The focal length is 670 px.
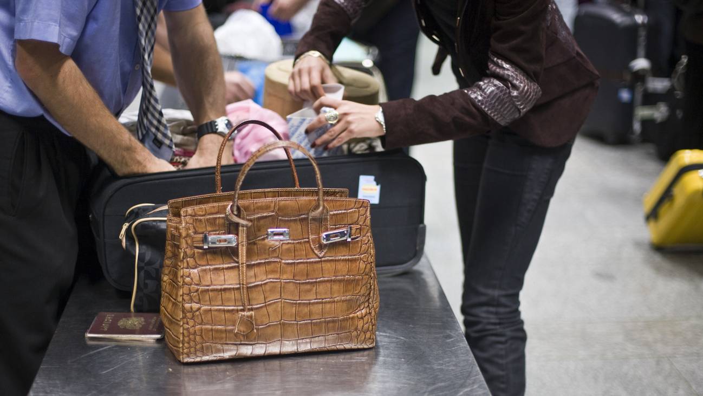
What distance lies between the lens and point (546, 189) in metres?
1.46

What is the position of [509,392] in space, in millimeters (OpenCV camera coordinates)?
(357, 438, 1516)

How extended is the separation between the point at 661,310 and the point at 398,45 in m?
1.48

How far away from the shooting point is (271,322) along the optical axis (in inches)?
44.7

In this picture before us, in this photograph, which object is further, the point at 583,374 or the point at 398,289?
the point at 583,374

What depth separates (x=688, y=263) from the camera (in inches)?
115

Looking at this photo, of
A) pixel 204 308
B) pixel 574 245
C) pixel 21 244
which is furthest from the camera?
pixel 574 245

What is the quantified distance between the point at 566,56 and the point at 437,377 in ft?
2.29

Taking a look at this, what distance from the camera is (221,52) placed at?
2605mm

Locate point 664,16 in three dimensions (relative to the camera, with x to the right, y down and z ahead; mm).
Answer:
(1955, -1134, 4203)

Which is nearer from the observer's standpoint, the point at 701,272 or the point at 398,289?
the point at 398,289

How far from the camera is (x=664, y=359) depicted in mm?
2285

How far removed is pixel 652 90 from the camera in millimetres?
4164

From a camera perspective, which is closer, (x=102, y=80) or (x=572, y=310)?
(x=102, y=80)

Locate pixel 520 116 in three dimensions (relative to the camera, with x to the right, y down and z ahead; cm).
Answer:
(34, -16, 134)

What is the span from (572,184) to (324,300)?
9.61 ft

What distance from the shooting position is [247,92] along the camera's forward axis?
7.00 feet

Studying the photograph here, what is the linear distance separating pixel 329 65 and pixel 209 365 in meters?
0.86

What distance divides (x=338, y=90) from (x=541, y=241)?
6.06 feet

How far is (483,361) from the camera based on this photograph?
1527mm

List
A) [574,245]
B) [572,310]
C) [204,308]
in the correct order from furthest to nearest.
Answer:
[574,245] > [572,310] > [204,308]

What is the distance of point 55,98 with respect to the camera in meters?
1.23

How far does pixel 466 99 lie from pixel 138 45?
686mm
